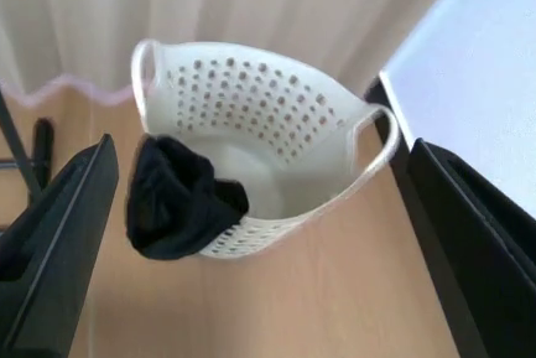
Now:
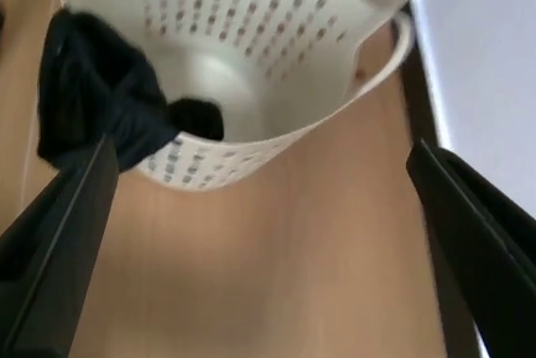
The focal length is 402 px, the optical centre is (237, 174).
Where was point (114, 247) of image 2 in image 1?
[176, 313]
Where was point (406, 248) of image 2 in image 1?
[410, 279]
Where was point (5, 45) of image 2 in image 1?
[59, 154]
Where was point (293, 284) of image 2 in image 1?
[327, 323]
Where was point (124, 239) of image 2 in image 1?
[183, 305]
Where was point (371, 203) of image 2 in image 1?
[375, 246]
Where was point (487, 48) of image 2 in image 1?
[444, 115]
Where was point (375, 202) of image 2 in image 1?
[378, 244]
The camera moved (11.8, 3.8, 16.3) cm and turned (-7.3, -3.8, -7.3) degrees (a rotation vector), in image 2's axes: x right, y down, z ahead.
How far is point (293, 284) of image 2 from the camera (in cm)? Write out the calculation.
In image 1: (327, 323)
Lens distortion: small
With the camera's turn undone = (327, 323) rotated by (7.3, 3.8, 7.3) degrees = (335, 280)
Shift in x = 335 - 293 = 42 px
Pixels from centre = 335 - 237 = 98 px
Depth = (focal length * move right - pixels from centre * move ahead) / shift = (402 * 11.8 - 98 * 16.3) / 42 = (4743.6 - 1597.4) / 42 = 3146.2 / 42 = 74.9 cm
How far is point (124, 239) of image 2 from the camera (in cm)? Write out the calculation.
In image 1: (183, 305)
Lens distortion: small
With the camera's turn undone = (183, 305) rotated by (7.3, 3.8, 7.3) degrees = (199, 244)
Shift in x = 199 - 124 = 75 px
Pixels from centre = 199 - 237 = -38 px
Depth = (focal length * move right - pixels from centre * move ahead) / shift = (402 * 11.8 - (-38) * 16.3) / 75 = (4743.6 - (-619.4)) / 75 = 5363 / 75 = 71.5 cm
